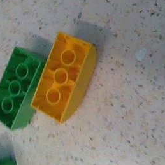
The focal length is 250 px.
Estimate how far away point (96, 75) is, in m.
0.202
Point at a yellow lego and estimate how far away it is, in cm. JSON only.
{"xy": [62, 76], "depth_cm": 19.4}
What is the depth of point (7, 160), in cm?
22.5
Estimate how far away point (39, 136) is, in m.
0.220
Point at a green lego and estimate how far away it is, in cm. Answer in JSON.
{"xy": [17, 88], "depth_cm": 21.4}
